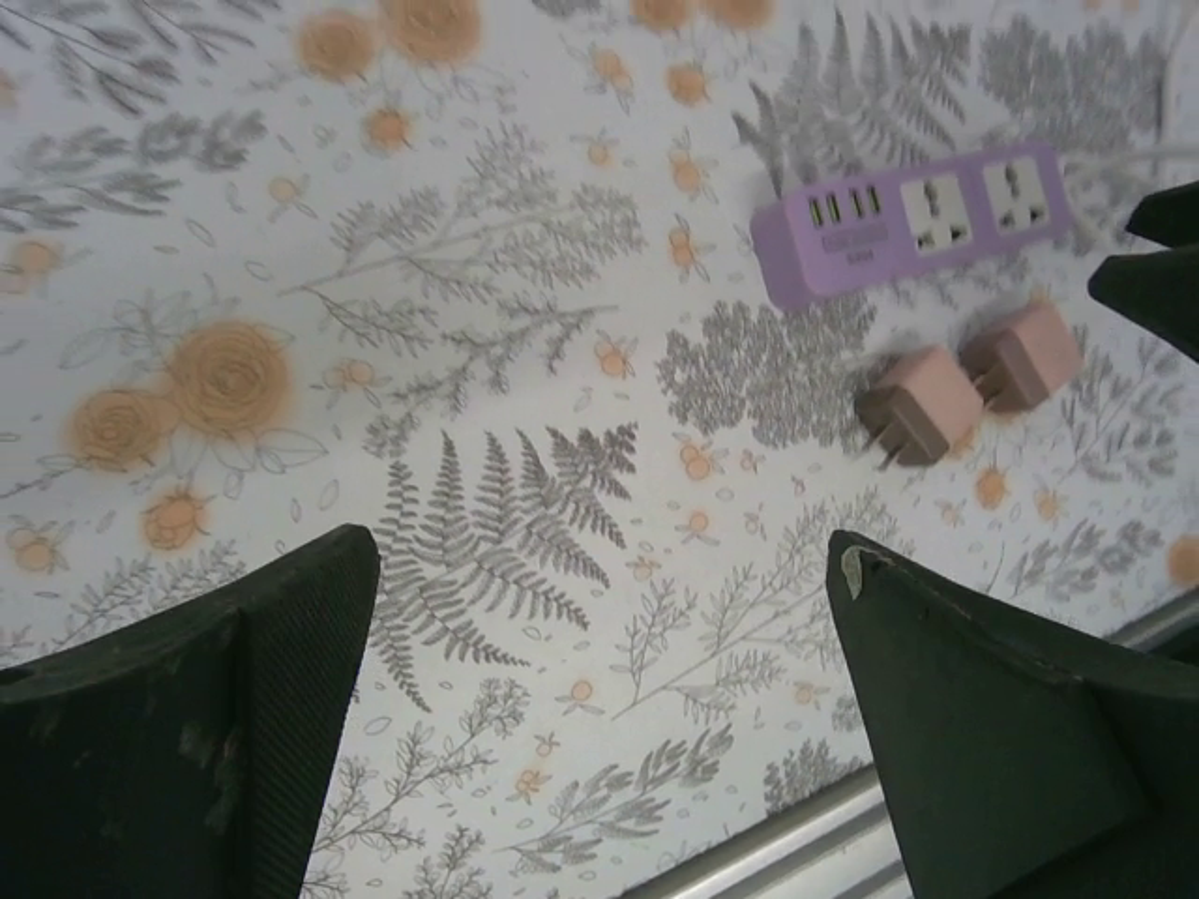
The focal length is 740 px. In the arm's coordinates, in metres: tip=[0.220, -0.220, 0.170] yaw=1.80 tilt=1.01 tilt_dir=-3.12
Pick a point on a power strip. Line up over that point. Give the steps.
Power strip: at (834, 238)
Spot straight below the gripper: (485, 536)
Offset right in the image ≈ 0.146 m
Offset up in the image ≈ 0.129 m
Image right, in the arm's axes = (cos(yaw), sin(yaw)) = (cos(1.80), sin(1.80)) = (-0.227, 0.974)
Image up, in the arm's axes = (-sin(yaw), cos(yaw)) = (-0.974, -0.227)
Move = offset right × image right + offset up × image up = 0.146 × (-0.227, 0.974) + 0.129 × (-0.974, -0.227) = (-0.159, 0.113) m
Target = tip + move = (0.220, -0.220) + (-0.159, 0.113) = (0.061, -0.107) m
Distance to move = √((-0.159)² + 0.113²) = 0.195 m
Lined up to begin with (within 0.02 m)? 0.195 ≥ 0.02, so no
